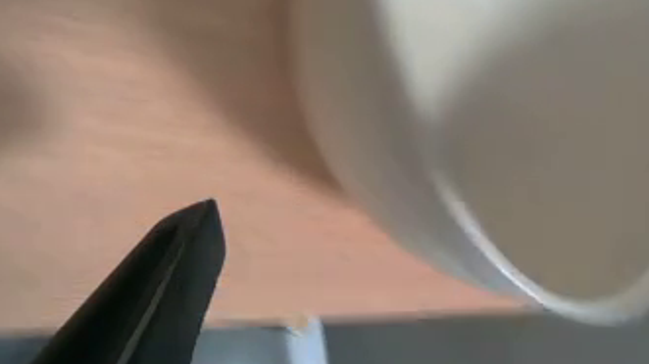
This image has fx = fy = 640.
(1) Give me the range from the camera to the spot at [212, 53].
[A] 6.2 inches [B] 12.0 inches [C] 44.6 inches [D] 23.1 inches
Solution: [A] 6.2 inches
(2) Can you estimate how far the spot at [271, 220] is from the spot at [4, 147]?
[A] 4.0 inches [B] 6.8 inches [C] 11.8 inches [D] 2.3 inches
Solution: [D] 2.3 inches
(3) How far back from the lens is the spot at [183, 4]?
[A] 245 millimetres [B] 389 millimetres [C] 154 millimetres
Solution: [C] 154 millimetres
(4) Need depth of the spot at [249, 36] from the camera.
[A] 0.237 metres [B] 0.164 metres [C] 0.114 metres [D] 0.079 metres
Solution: [B] 0.164 metres
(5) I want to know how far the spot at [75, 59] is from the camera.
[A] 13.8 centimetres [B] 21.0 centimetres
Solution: [A] 13.8 centimetres
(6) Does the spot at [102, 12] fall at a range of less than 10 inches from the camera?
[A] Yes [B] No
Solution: [A] Yes
